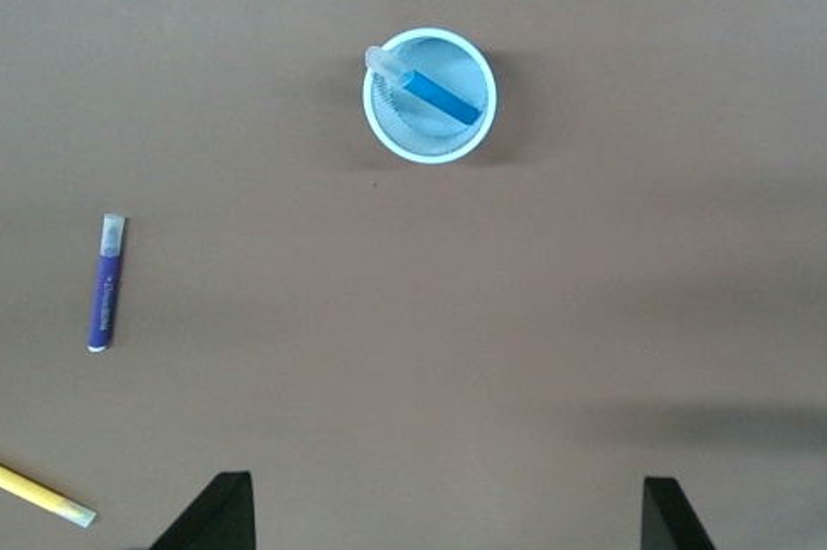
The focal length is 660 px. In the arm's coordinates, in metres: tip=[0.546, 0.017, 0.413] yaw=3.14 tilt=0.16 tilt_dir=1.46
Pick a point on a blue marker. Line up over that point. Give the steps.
Blue marker: at (433, 94)
Where the gripper would land: (488, 190)
Error right in the image ≈ -0.037 m
Error up in the image ≈ 0.083 m
Image right, in the arm's axes = (cos(yaw), sin(yaw)) = (cos(3.14), sin(3.14)) = (-1.000, 0.002)
Image up, in the arm's axes = (-sin(yaw), cos(yaw)) = (-0.002, -1.000)
Move = error right × image right + error up × image up = -0.037 × (-1.000, 0.002) + 0.083 × (-0.002, -1.000) = (0.037, -0.083) m
Target = tip + move = (0.546, 0.017) + (0.037, -0.083) = (0.583, -0.066) m
Distance to move = √(0.037² + (-0.083)²) = 0.091 m
Lined up already (within 0.02 m)? 0.091 ≥ 0.02, so no
